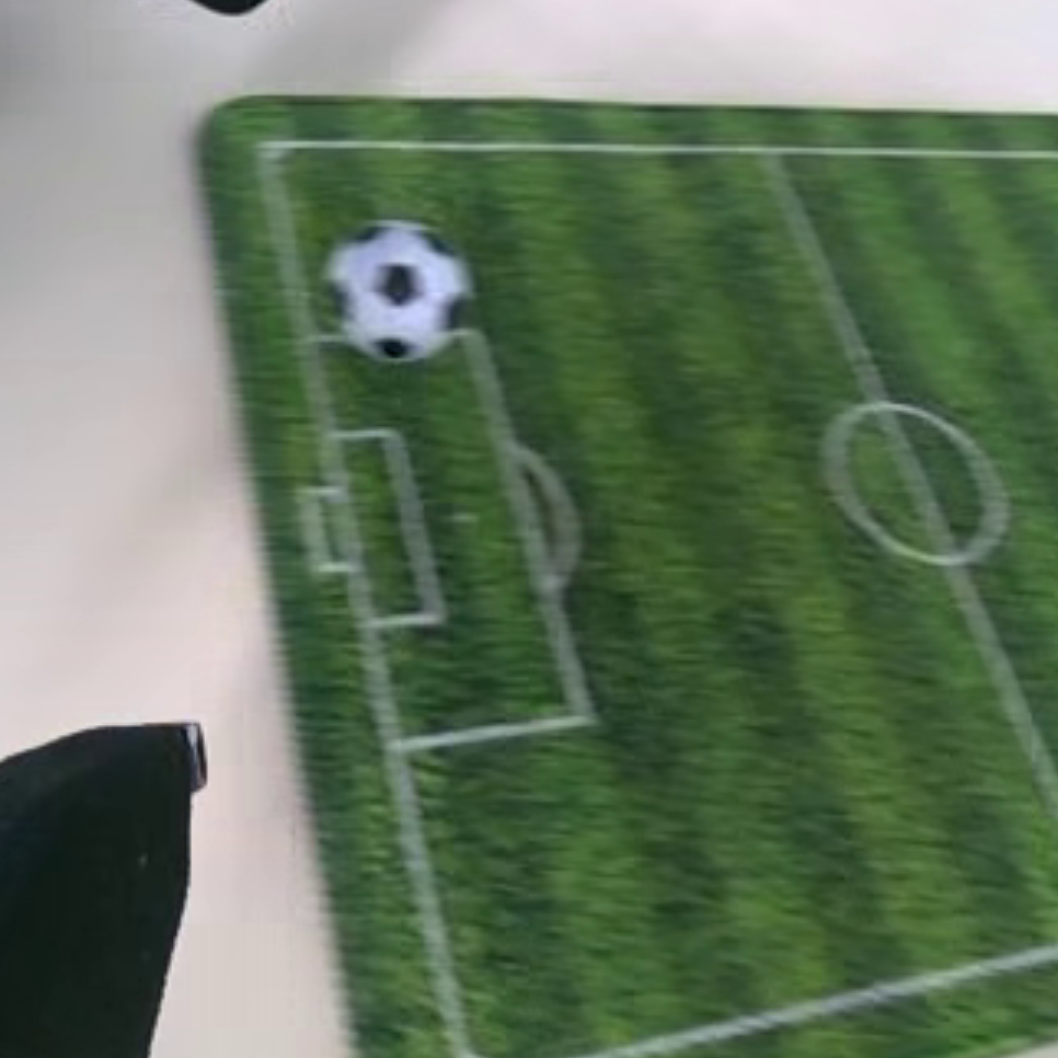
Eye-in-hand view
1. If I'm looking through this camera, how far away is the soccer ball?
~0.217 metres
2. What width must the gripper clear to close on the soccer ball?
~0.023 metres
